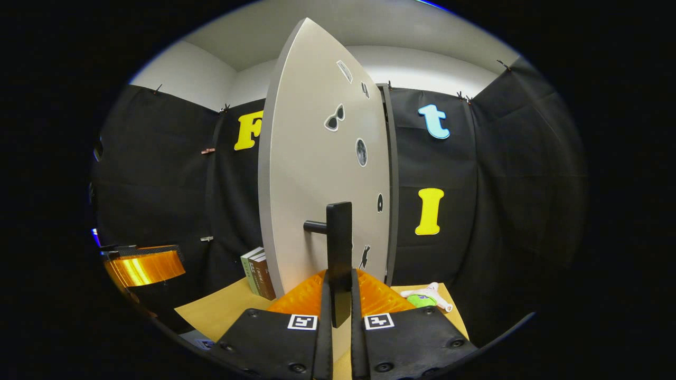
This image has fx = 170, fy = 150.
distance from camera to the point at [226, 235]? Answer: About 102.2 cm.
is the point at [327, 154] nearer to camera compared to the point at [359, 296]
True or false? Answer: False.
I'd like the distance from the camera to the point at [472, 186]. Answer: About 82.1 cm.
